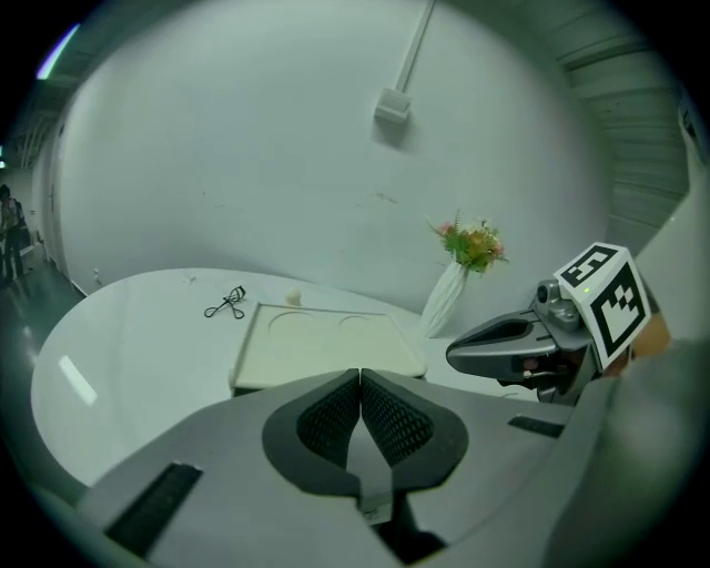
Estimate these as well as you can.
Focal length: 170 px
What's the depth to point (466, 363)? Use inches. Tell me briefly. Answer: The distance between the lens and point (466, 363) is 5.3 in.
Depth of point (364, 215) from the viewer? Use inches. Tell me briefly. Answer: The range from the camera to point (364, 215) is 18.5 in.
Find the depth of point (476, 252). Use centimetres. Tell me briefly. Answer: The distance from the camera to point (476, 252) is 32.5 cm.
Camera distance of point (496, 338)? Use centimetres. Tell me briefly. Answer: The z-distance from the camera to point (496, 338) is 15.3 cm.
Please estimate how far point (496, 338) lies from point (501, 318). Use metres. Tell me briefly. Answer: The Euclidean distance from point (496, 338) to point (501, 318) measures 0.028 m.
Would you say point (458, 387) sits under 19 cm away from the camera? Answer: No
